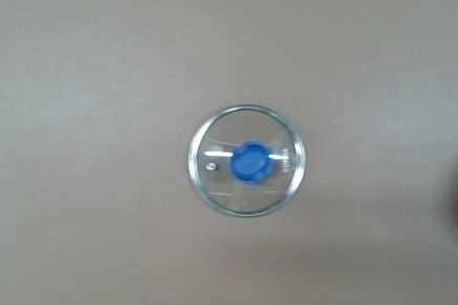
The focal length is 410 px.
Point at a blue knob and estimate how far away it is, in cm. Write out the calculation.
Position in the image: (252, 164)
Opposite edges: (232, 175), (269, 150)
Apparent size = sqrt((269 - 232)^2 + (175 - 150)^2) = 45 px
Actual size ≈ 6.2 cm
Distance from the camera = focal length * actual size / apparent size = 410 * 6.2 / 45 = 56.5 cm
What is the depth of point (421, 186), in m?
0.64
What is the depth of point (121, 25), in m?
0.60
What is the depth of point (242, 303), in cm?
64.9
